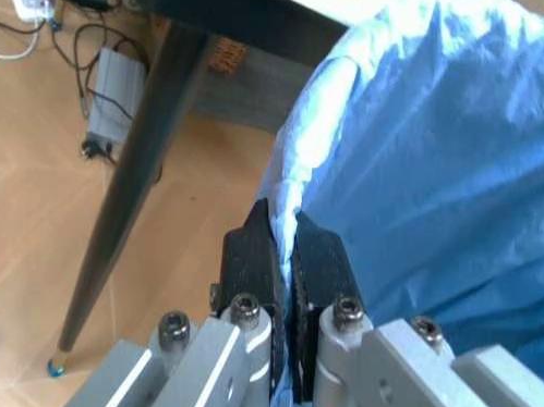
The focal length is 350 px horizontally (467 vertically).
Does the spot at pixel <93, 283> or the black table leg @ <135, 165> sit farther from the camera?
spot at pixel <93, 283>
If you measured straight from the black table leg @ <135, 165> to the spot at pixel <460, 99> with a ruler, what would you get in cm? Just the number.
33.4
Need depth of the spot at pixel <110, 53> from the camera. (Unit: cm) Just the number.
104.6
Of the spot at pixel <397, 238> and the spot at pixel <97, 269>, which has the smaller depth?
spot at pixel <397, 238>
